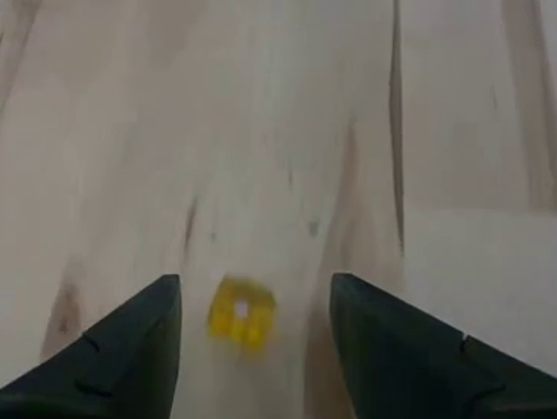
(1) side-to-side offset of the small yellow die at (241, 313) from fingertips
Tell me briefly.
Solution: 0.4 cm left or so.
(2) To point directly at the small yellow die at (241, 313), which way does the arm need to shift in the wrist camera view, upward or downward? Tell me briefly.
Solution: Looks like down.
(3) what's the forward distance to the small yellow die at (241, 313) from the fingertips along the gripper's pointing direction
Tell me briefly.
Solution: 0.9 cm more.
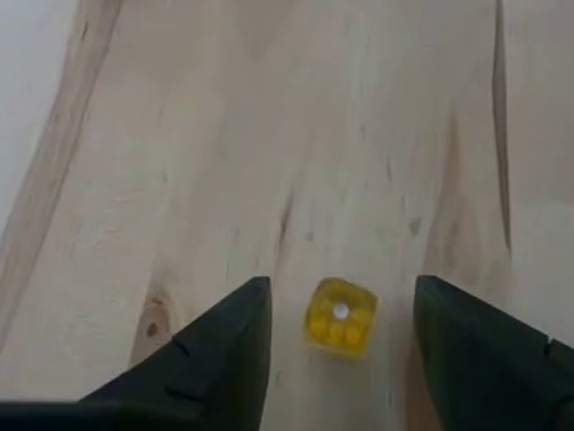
(4) side-to-side offset of the tiny yellow die at (339, 316) from fingertips
Tell me briefly.
Solution: 0.2 cm left or so.
